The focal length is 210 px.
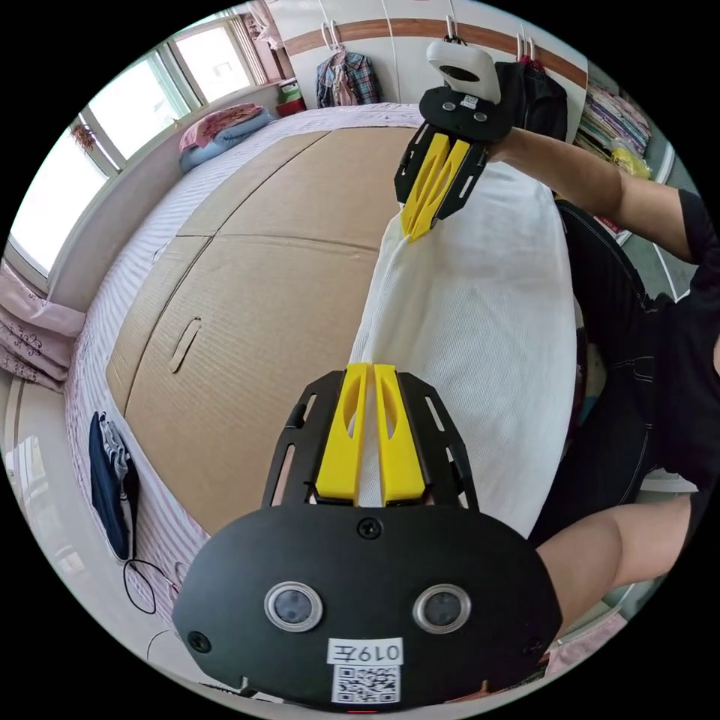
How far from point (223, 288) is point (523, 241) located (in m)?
0.602

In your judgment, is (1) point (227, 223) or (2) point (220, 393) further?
(1) point (227, 223)

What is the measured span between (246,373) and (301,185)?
52.2 cm

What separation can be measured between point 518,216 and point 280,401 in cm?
59.2

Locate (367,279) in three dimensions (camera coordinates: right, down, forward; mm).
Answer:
(9, -137, 318)

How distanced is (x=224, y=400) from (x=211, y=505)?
0.187 metres

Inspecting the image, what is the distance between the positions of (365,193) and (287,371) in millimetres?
421

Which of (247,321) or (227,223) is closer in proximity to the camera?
(247,321)

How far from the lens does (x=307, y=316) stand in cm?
31.6

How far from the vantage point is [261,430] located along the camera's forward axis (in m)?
0.278

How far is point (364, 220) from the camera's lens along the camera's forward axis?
1.171ft

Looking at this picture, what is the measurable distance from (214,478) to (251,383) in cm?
17.6

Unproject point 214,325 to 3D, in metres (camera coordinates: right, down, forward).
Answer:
(-0.284, -0.079, 0.345)

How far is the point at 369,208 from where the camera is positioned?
367 millimetres

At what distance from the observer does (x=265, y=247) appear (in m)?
0.381

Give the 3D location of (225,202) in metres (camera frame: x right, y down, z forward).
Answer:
(-0.466, -0.555, 0.496)

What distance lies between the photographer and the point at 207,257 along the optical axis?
415 mm

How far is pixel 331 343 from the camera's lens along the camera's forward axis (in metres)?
0.297

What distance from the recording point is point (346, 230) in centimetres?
35.6

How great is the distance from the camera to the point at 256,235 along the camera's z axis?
0.402 m

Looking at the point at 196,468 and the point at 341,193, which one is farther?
the point at 341,193
